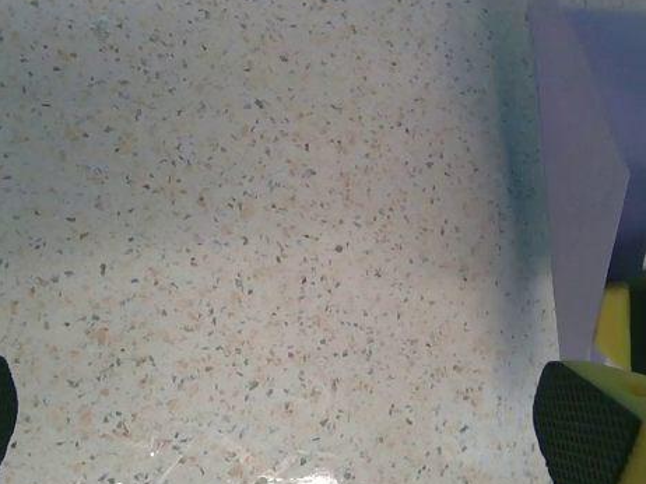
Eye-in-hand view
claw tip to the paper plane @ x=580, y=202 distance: 21.1 centimeters.
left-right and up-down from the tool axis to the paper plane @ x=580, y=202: Right 14.0 centimeters, down 4.5 centimeters.
